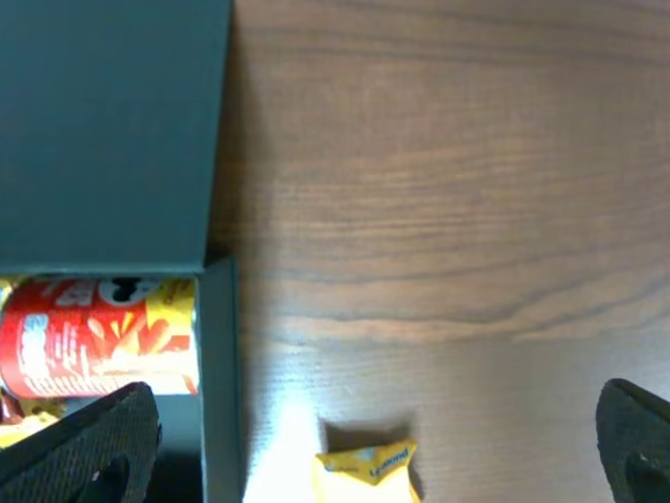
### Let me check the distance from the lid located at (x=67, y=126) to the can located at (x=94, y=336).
11.1 centimeters

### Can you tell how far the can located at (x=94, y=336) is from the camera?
24.0 centimeters

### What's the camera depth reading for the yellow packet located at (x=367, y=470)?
30.1 centimeters

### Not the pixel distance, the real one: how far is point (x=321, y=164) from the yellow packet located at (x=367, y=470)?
20.6 centimeters

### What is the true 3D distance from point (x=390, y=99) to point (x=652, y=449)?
26.0 centimeters

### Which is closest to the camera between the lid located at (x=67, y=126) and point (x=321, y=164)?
the lid located at (x=67, y=126)

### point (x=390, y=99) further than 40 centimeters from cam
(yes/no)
no

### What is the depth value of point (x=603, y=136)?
30.0 centimeters

